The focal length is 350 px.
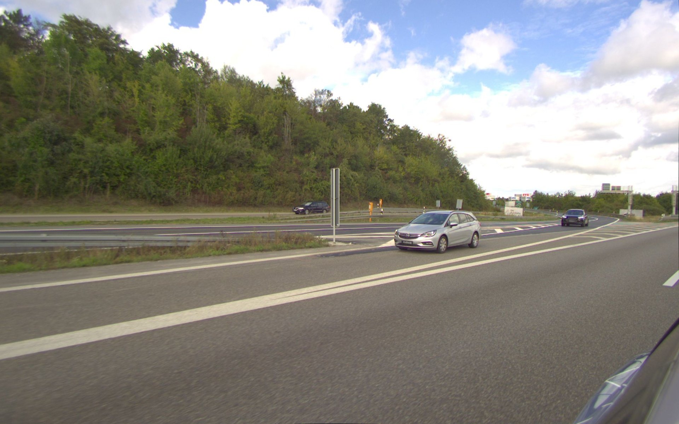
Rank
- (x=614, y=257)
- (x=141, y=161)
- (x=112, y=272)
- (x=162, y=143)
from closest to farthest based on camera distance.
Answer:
1. (x=112, y=272)
2. (x=614, y=257)
3. (x=141, y=161)
4. (x=162, y=143)

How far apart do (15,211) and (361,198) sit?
43.2 m

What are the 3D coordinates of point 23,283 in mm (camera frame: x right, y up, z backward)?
(-6069, -1412, -6832)

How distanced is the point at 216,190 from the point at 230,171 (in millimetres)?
2889

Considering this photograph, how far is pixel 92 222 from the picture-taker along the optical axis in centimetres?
2110

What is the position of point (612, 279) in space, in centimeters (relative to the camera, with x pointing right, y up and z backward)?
(597, -148, -756)

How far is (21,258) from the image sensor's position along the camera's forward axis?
952 cm

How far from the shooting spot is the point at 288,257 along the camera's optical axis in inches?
421

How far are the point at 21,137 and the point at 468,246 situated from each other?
117 ft

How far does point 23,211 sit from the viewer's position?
2651 cm

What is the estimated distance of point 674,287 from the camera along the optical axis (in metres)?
6.76

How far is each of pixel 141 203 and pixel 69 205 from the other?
5.56 m

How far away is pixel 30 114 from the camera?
107 ft

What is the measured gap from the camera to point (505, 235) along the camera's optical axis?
2084cm

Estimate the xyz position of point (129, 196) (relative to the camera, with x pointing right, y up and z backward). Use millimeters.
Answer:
(-19449, 1014, -33333)

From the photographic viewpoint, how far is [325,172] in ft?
179

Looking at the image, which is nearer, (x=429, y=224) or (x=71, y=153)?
(x=429, y=224)

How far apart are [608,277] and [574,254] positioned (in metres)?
4.62

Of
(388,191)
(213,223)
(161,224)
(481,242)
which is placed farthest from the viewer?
(388,191)

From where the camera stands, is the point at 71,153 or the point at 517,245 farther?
the point at 71,153

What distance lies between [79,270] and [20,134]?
31750 mm

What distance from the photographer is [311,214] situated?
3383 cm

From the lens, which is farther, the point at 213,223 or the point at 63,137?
the point at 63,137
